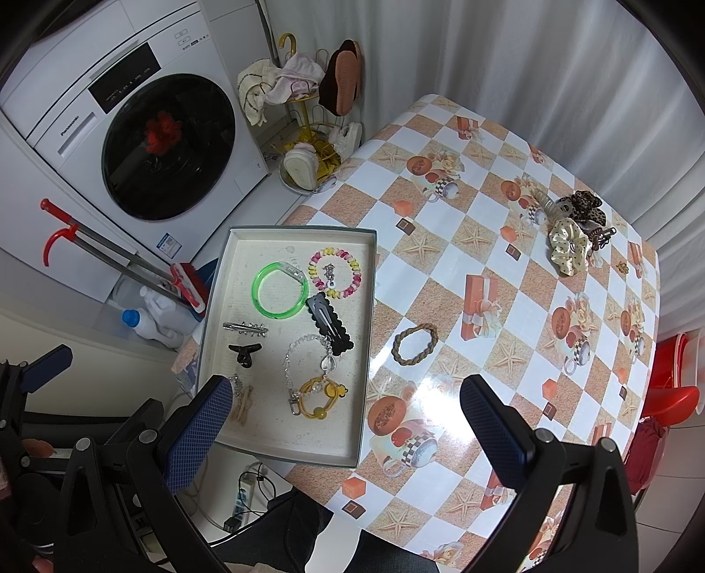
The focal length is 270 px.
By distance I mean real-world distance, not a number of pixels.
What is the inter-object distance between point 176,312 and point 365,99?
100.5 centimetres

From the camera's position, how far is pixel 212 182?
84.1cm

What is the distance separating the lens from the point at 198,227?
3.018 feet

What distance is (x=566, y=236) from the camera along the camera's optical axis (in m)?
0.327

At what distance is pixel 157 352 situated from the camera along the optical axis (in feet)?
2.468

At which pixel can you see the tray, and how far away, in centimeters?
[369,309], 32.5 centimeters

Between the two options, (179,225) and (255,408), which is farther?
(179,225)

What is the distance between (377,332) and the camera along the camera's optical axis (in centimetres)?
33.6

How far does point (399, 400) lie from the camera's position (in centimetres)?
31.0

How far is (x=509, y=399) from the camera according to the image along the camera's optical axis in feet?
0.970

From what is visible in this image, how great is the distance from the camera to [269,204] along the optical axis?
3.547ft

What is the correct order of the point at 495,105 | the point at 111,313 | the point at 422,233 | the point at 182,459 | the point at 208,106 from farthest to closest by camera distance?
1. the point at 111,313
2. the point at 208,106
3. the point at 495,105
4. the point at 422,233
5. the point at 182,459

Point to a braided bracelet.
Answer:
[414, 344]

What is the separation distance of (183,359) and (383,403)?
29.0cm

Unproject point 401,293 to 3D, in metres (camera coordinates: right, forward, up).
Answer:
(0.073, 0.349, 0.010)

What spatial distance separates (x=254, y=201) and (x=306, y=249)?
2.874ft

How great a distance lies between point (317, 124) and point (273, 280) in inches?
39.67

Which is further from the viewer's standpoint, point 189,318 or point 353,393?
point 189,318

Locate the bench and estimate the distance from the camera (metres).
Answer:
(485, 247), 0.362 metres

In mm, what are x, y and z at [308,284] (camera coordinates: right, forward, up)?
(-48, 352, 22)
